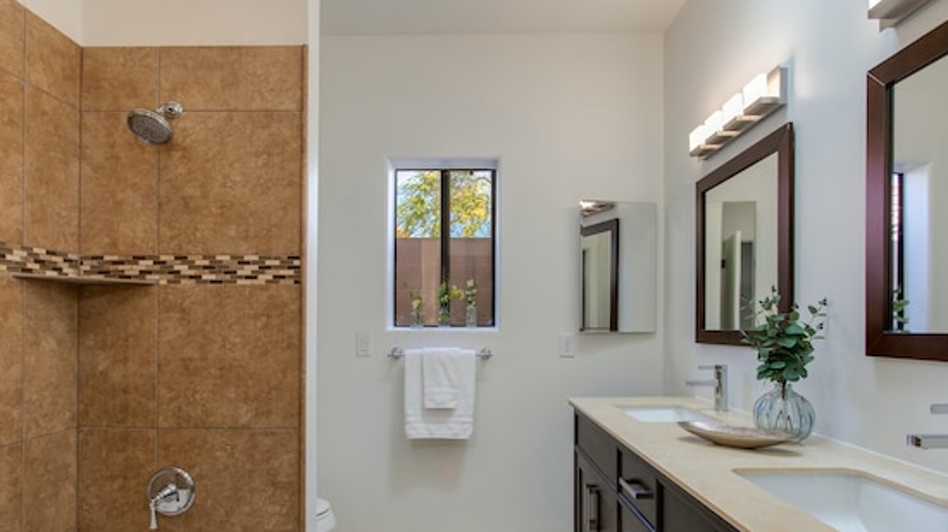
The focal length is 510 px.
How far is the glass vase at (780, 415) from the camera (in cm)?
136.9
